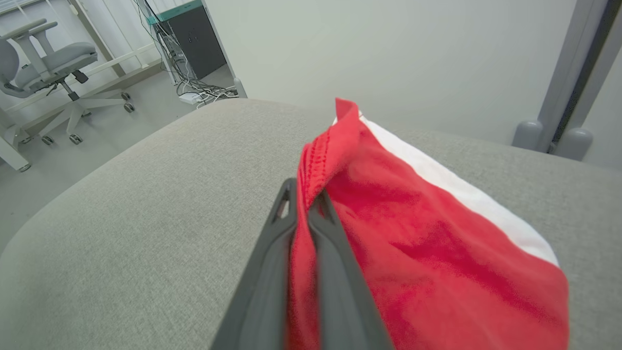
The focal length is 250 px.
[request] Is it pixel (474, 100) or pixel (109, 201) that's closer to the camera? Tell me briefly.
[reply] Pretty sure it's pixel (109, 201).
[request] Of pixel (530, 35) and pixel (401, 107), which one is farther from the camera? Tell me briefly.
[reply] The farther one is pixel (401, 107).
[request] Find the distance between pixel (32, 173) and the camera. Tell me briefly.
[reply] Close to 63.6 inches.
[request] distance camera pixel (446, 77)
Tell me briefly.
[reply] Maybe 19.9 inches.
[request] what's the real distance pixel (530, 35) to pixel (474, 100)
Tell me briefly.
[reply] Around 5.4 inches, point to point.
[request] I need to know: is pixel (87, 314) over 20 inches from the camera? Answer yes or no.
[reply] No
